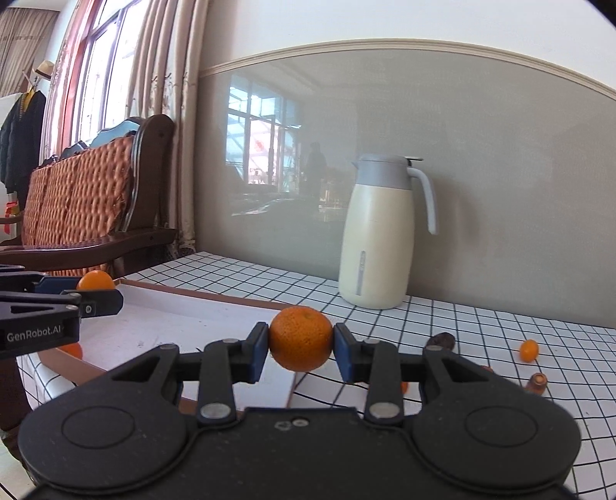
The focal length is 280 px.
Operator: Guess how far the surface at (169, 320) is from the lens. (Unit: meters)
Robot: around 0.399 meters
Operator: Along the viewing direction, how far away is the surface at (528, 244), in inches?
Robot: around 18.0 inches
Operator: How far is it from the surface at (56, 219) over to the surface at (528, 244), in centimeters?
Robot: around 159.4 centimeters
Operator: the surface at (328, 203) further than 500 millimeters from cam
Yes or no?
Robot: yes
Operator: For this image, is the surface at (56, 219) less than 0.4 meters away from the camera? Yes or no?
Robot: no
